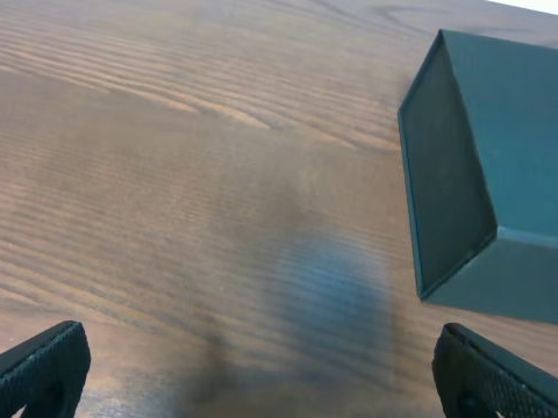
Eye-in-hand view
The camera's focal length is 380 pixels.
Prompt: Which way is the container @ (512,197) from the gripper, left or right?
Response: right

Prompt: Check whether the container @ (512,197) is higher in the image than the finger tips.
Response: yes

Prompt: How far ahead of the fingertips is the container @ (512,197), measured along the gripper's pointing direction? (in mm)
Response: roughly 97 mm

